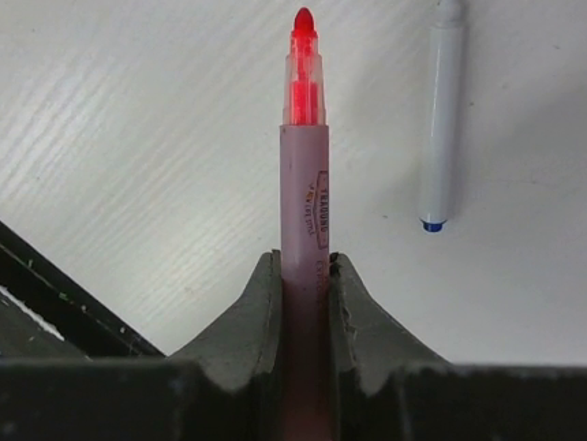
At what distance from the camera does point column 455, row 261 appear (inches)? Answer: 7.8 in
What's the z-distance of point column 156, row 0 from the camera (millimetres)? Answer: 176 mm
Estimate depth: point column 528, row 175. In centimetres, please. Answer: 17.0 cm
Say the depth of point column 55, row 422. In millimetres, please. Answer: 34 mm
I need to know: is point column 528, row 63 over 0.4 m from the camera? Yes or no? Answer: No
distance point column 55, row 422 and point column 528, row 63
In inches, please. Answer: 6.1 in
